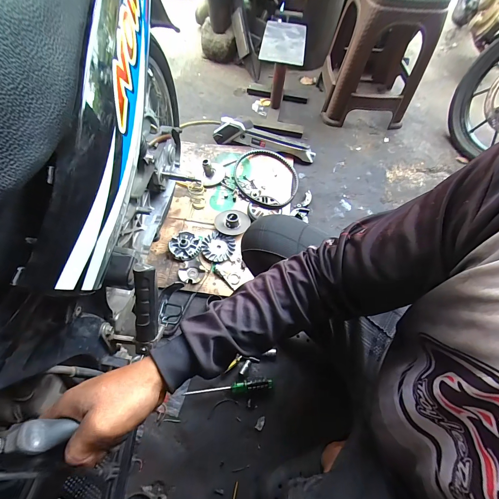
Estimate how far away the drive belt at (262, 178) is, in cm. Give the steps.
Edge pixels: (233, 179), (298, 180)
Real size ~ 24.0 cm
Size in the image = sqrt((298 - 233)**2 + (180 - 179)**2) = 65 px
Focal length ~ 270 px
Distance from the camera = focal length * real size / size in the image = 270 * 24.0 / 65 = 99.7 cm
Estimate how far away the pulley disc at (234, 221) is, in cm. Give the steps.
Edge pixels: (214, 222), (250, 222)
Real size ~ 12.4 cm
Size in the image = 250 - 214 = 36 px
Distance from the camera = focal length * real size / size in the image = 270 * 12.4 / 36 = 93.0 cm
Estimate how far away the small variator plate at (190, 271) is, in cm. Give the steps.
Edge pixels: (177, 271), (205, 271)
Real size ~ 8.6 cm
Size in the image = 205 - 177 = 28 px
Distance from the camera = focal length * real size / size in the image = 270 * 8.6 / 28 = 82.9 cm
